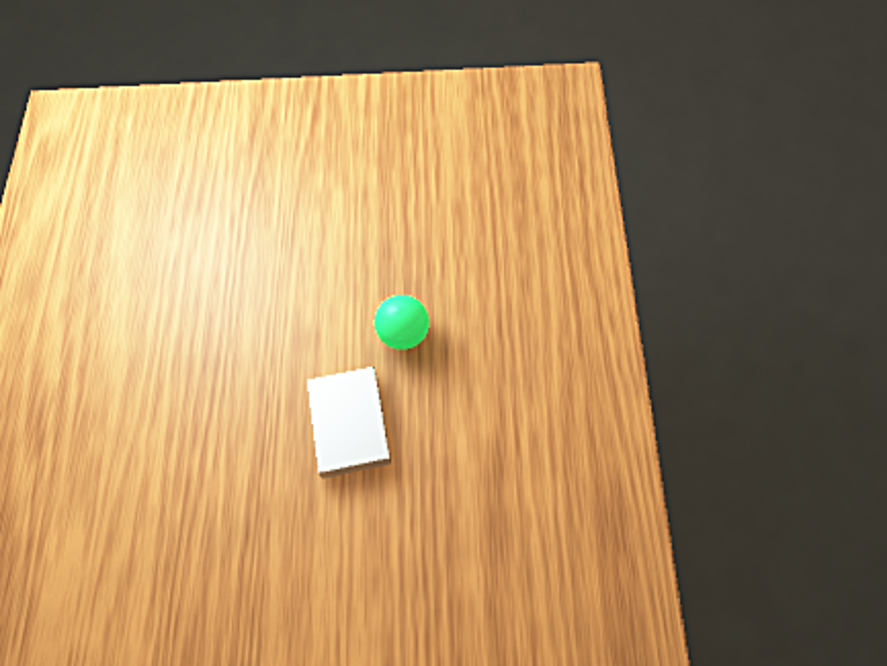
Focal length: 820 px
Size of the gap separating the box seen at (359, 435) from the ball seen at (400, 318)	21 mm
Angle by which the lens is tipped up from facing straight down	25 deg
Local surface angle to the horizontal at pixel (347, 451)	0 deg
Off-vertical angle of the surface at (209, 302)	90 deg
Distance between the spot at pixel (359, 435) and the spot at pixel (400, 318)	103 mm
